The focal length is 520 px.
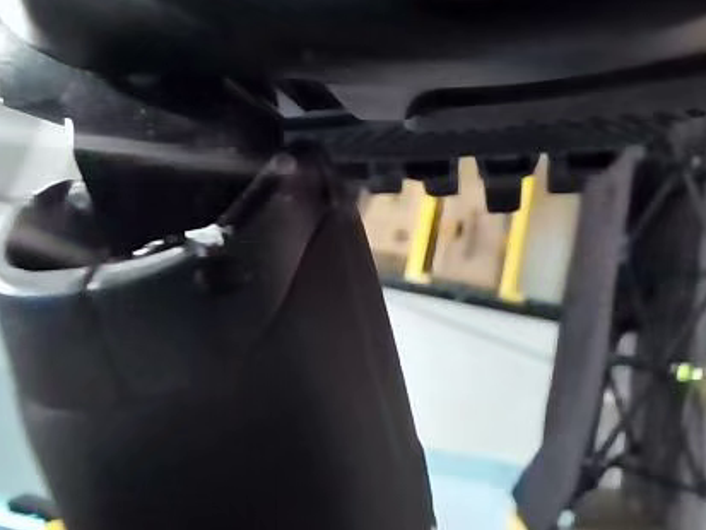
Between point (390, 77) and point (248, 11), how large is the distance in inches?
0.63

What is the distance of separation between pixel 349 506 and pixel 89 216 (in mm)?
49

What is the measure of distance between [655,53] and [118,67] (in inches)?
2.40

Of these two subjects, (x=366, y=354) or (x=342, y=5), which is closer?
(x=342, y=5)

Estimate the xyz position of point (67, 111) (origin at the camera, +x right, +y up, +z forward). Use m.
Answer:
(-0.034, 0.018, 0.065)

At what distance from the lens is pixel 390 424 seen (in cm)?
7.5

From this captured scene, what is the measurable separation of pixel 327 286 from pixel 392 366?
0.062 feet

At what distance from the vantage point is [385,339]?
76 mm

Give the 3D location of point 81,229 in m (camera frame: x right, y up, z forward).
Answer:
(-0.033, 0.004, 0.067)

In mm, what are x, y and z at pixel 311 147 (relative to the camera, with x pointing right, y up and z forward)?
(-5, 15, 66)

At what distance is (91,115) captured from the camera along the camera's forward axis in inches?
2.50

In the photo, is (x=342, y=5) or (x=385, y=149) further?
(x=385, y=149)

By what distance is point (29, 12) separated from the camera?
0.06m

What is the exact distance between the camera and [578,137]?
0.224 ft

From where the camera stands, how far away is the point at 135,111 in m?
0.06

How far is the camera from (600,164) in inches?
3.22

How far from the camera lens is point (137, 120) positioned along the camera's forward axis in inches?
2.44

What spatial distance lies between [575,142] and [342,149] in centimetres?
3.3

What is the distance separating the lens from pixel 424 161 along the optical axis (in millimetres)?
77
